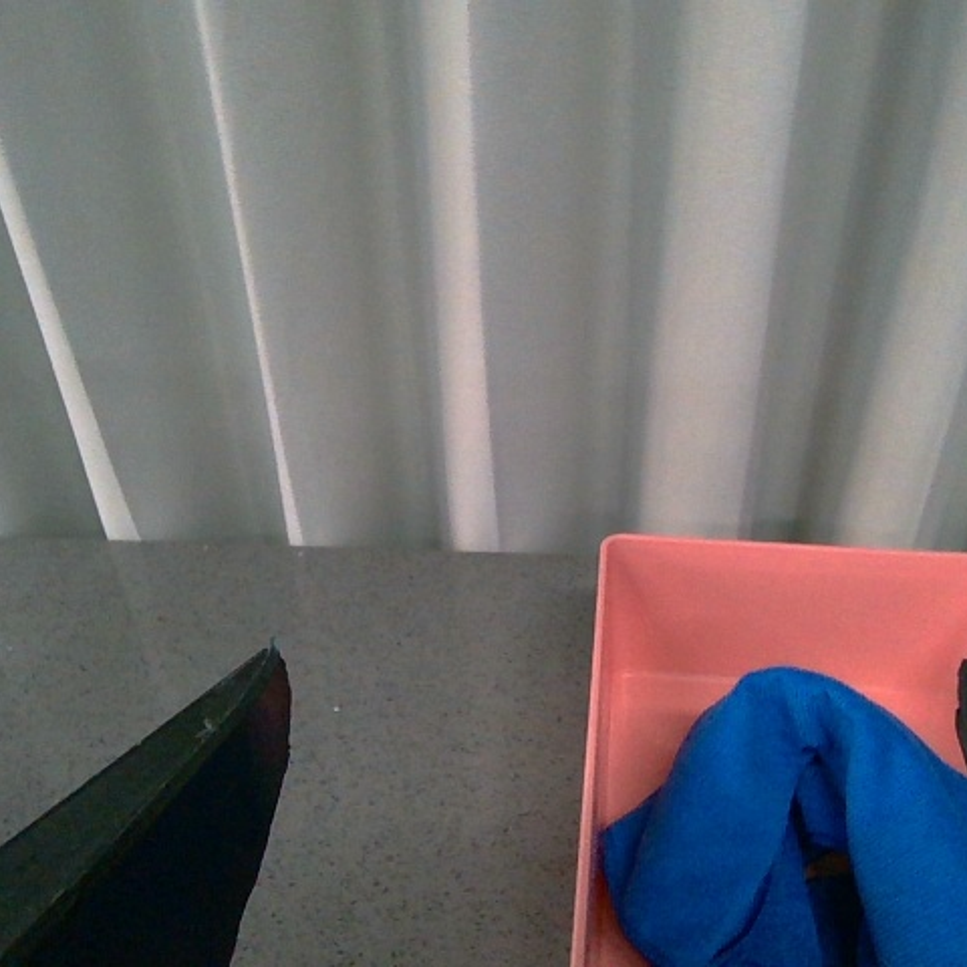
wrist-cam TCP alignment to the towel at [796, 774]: 4.4 inches right and 9.3 inches down
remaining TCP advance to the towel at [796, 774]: 7.3 inches
